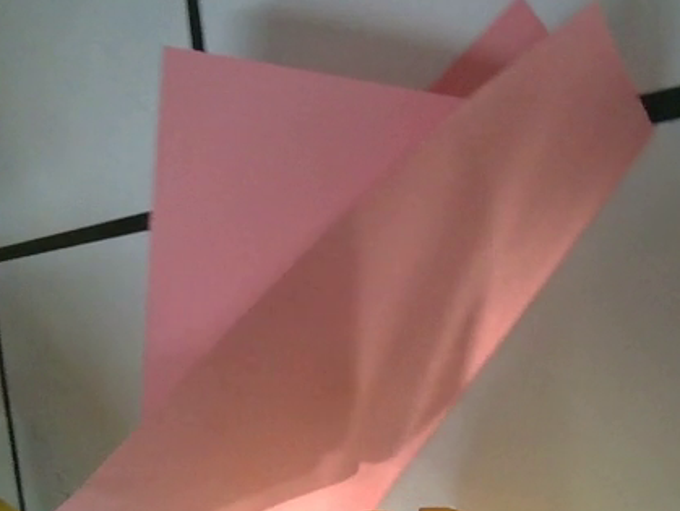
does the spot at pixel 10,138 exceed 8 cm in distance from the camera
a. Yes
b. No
a

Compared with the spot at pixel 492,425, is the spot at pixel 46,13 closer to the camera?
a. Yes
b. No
b

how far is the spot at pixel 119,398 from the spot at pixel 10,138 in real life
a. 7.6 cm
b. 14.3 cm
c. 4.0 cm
a

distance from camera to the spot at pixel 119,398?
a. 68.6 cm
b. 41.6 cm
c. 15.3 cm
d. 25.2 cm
c

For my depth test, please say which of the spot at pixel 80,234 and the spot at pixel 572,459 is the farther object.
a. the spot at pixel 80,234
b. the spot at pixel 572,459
a

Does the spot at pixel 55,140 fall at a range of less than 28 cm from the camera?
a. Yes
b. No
a

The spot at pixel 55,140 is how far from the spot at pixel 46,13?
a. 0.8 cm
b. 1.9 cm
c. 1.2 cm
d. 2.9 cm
d

